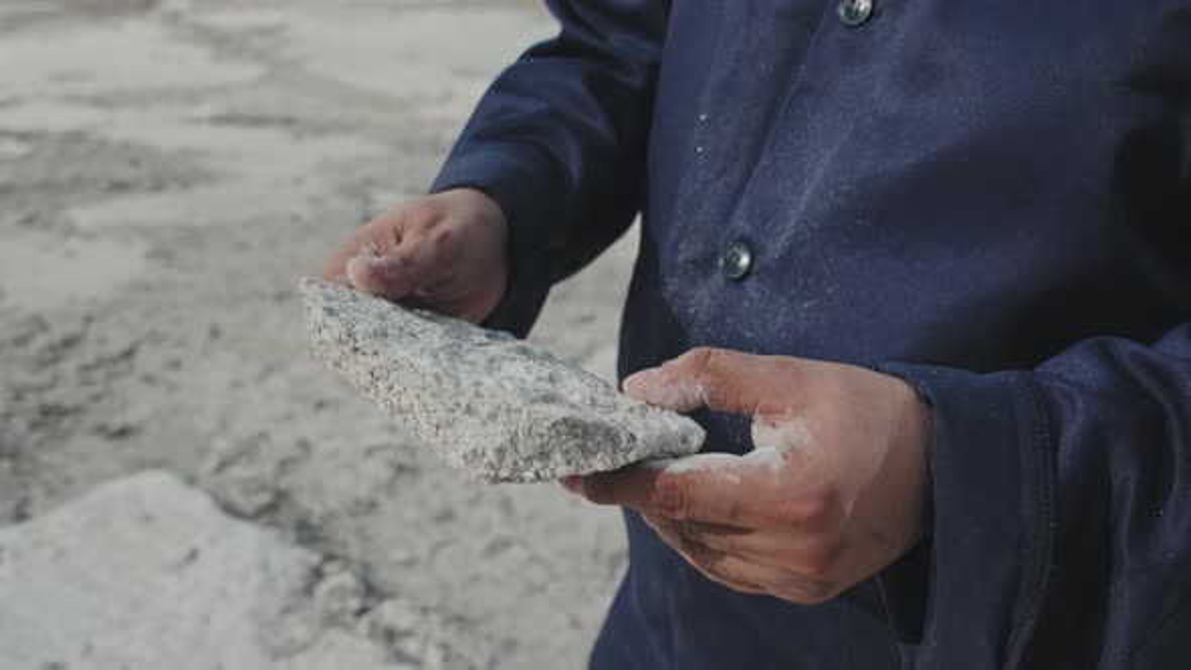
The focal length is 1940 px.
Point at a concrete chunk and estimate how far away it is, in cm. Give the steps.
Position in the image: (487, 392)
Endpoints: (309, 323), (693, 453)
Size in pixels = √((693 - 309)² + (453 - 323)²) = 405 px
Actual size ≈ 17.0 cm
Distance = focal length × actual size / size in pixels = 1940 × 17.0 / 405 = 81.4 cm
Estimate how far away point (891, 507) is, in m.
0.730
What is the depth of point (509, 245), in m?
0.947
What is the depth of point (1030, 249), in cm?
78.9
